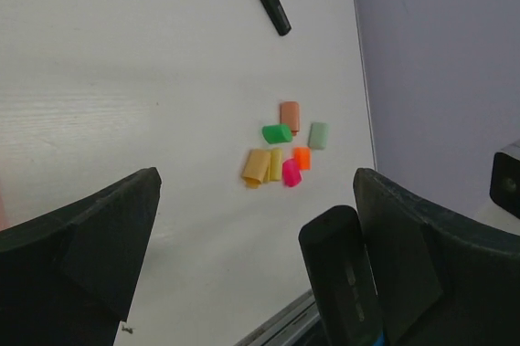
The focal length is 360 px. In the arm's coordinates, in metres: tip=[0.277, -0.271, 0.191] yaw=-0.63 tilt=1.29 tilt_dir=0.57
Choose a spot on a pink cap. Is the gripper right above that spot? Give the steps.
Pink cap: at (291, 171)
Where the gripper would land: (69, 193)
Gap right in the image ≈ 0.260 m
Gap up in the image ≈ 0.040 m
Image right, in the arm's axes = (cos(yaw), sin(yaw)) = (cos(-0.63), sin(-0.63)) = (0.808, -0.589)
Image up, in the arm's axes = (-sin(yaw), cos(yaw)) = (0.589, 0.808)
Move = gap right × image right + gap up × image up = 0.260 × (0.808, -0.589) + 0.040 × (0.589, 0.808) = (0.234, -0.121) m
New position = tip + move = (0.277, -0.271) + (0.234, -0.121) = (0.511, -0.392) m
Length of the move = √(0.234² + (-0.121)²) = 0.263 m
Lined up (within 0.02 m)? 0.263 ≥ 0.02, so no
